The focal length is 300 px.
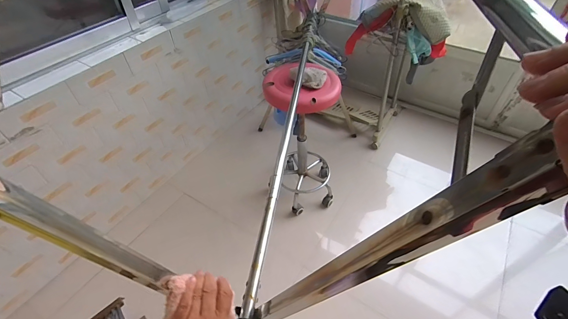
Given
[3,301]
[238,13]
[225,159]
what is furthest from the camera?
[225,159]

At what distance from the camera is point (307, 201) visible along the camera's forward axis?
1.649 metres

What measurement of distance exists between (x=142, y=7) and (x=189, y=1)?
28.9 cm

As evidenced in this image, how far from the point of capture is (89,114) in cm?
131.9

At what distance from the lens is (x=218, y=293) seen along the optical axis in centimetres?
44.1

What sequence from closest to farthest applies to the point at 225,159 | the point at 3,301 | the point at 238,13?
1. the point at 3,301
2. the point at 238,13
3. the point at 225,159

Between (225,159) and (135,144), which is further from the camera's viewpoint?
(225,159)

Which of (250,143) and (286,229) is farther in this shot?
(250,143)

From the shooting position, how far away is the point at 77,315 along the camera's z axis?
125.7 cm

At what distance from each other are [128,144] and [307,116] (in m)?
1.261

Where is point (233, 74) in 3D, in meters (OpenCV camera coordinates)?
(-0.338, -0.577, 2.013)

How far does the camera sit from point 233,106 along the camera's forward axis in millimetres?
2122

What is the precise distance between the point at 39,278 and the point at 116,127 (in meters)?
0.767

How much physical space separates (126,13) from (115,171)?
764 millimetres

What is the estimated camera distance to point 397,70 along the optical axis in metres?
2.052

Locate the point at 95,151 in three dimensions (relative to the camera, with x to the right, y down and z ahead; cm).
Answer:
(-87.6, -4.0, 140.8)

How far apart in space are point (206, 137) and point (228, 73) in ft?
1.480

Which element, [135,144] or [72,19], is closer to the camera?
[135,144]

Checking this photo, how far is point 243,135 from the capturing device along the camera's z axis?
2190 millimetres

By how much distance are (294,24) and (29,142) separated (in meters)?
1.785

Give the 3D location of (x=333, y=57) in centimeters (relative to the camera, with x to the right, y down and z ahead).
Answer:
(24.5, -50.5, 145.9)

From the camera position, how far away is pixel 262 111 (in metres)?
2.292

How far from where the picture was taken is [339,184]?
2597mm
